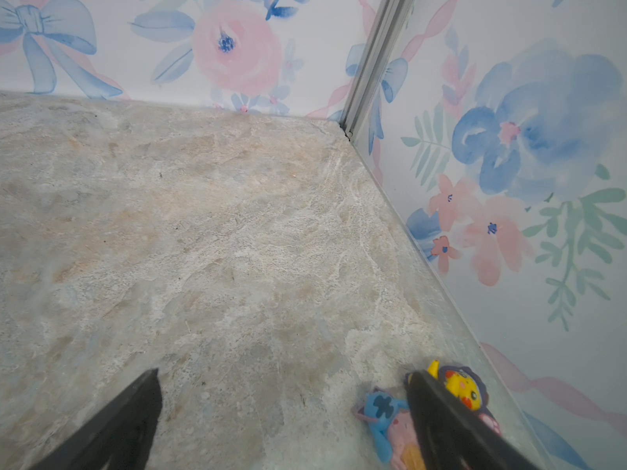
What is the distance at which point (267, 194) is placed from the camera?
1.127 feet

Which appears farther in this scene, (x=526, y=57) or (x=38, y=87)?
(x=38, y=87)

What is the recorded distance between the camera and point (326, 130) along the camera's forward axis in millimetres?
490

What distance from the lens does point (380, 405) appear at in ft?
0.677

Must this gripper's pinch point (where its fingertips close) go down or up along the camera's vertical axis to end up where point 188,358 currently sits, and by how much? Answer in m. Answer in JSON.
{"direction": "down", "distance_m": 0.042}

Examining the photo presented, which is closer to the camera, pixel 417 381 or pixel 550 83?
pixel 417 381

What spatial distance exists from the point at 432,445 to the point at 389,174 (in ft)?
1.461

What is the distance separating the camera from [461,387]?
0.726ft

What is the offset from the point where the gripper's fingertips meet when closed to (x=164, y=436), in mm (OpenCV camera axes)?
(-90, 79, 76)

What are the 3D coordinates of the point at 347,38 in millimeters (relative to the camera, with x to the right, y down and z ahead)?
(55, -318, 464)

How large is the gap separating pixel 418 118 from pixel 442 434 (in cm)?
42.7

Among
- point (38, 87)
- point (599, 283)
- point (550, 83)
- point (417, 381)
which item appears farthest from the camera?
point (38, 87)

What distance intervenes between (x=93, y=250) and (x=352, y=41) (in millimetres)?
492

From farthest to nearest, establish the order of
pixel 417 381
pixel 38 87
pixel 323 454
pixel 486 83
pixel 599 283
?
pixel 38 87, pixel 486 83, pixel 599 283, pixel 323 454, pixel 417 381

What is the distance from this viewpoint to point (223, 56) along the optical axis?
1.371 feet

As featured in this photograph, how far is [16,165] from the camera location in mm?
259

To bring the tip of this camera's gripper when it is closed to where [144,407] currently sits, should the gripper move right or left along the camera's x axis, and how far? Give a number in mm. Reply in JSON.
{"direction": "left", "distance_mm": 41}

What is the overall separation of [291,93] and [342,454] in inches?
19.98

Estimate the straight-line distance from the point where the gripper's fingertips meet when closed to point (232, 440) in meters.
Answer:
0.131

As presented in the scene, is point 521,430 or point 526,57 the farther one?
point 526,57

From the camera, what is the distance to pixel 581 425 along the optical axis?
26.9cm

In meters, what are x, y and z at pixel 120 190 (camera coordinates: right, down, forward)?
(-0.223, -0.048, 0.280)

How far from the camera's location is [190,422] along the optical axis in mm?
179

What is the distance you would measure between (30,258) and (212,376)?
0.631 feet

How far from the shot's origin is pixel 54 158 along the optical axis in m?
0.279

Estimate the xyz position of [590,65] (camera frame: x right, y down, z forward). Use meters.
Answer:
(0.236, -0.137, 0.256)

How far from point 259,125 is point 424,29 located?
0.280 m
